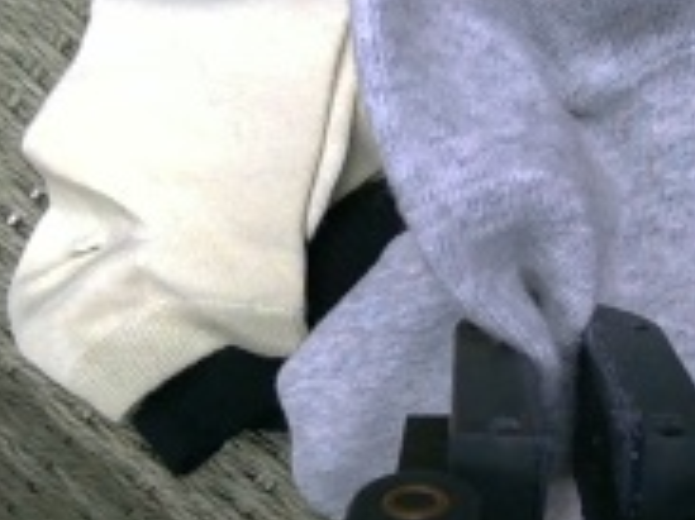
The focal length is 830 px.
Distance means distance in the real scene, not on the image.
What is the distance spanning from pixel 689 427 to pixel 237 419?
151mm

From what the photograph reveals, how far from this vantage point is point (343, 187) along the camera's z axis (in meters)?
0.202

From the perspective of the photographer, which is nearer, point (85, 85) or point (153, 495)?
point (85, 85)

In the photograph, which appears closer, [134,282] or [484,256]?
[484,256]

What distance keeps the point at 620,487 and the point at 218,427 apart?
146 mm

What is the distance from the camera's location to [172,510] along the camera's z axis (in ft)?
0.791

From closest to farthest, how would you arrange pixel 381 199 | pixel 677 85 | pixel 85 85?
pixel 677 85, pixel 381 199, pixel 85 85

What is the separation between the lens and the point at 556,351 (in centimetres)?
10.2

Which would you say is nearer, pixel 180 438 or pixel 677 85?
pixel 677 85

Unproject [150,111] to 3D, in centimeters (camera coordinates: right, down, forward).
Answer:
(-4.6, -3.5, 21.1)

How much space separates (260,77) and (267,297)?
1.98 inches

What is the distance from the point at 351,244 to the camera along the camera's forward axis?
0.199 m

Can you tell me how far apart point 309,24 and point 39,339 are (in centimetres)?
10.1

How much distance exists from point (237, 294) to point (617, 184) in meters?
0.106

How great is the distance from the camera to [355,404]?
18.5 centimetres

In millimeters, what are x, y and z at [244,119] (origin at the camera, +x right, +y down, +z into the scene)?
(-23, -32, 199)

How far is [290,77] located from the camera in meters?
0.193

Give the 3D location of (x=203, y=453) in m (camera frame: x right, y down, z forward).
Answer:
(-0.035, 0.049, 0.211)

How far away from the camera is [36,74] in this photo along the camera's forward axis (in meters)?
0.247

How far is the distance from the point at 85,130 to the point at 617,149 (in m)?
0.142

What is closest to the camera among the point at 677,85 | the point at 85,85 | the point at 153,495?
the point at 677,85

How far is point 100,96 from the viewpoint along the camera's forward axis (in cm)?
21.6

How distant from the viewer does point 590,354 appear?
95mm
